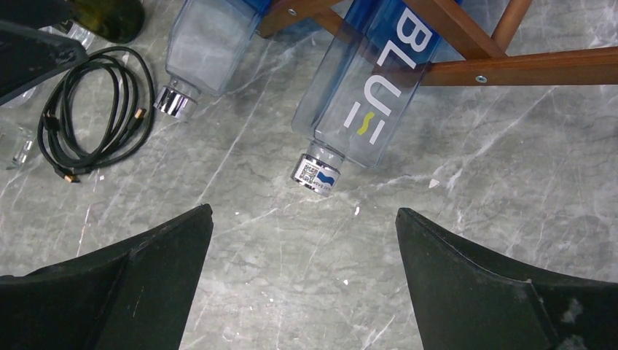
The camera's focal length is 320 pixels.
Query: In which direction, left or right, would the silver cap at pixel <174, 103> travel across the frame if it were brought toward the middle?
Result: right
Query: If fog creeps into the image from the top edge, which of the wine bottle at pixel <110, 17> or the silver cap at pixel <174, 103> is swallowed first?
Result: the wine bottle
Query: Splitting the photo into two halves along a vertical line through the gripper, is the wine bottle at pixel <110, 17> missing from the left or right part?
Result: right
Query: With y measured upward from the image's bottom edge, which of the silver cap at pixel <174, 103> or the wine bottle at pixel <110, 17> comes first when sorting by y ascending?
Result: the silver cap
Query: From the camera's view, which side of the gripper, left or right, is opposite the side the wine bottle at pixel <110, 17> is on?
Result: right
